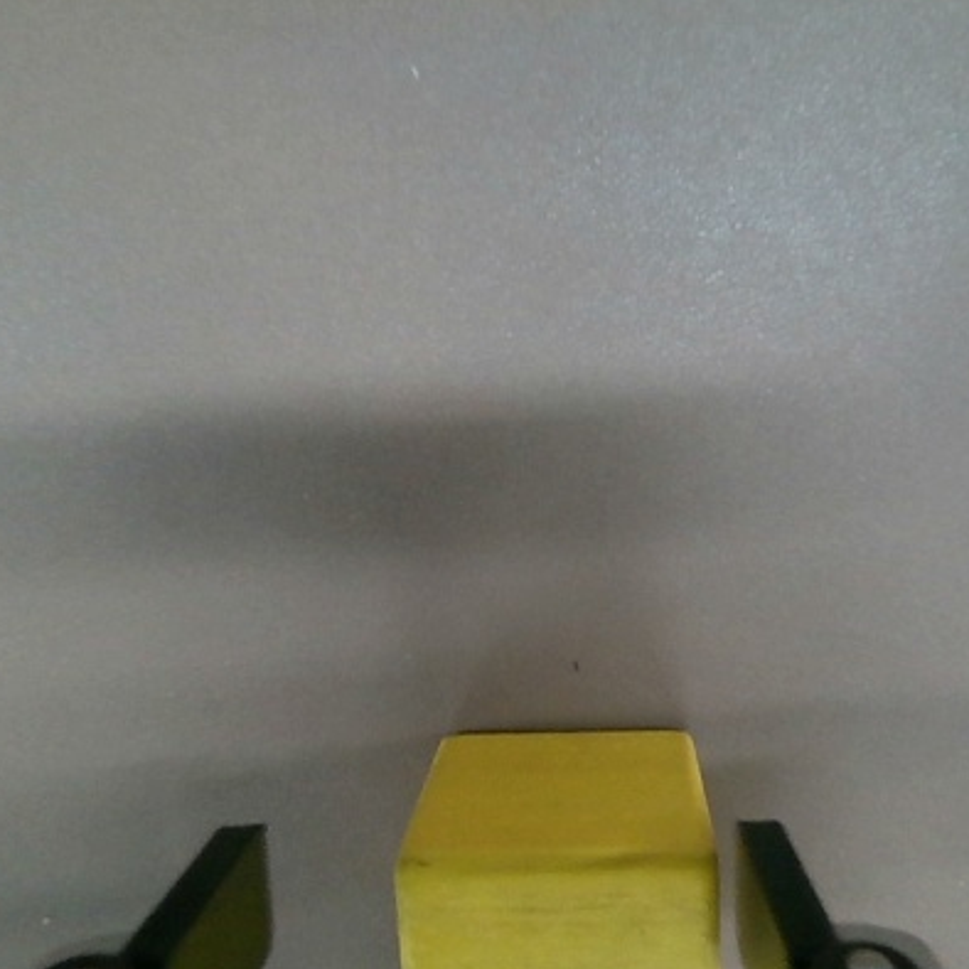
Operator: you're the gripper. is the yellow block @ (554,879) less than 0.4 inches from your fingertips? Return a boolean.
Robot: false
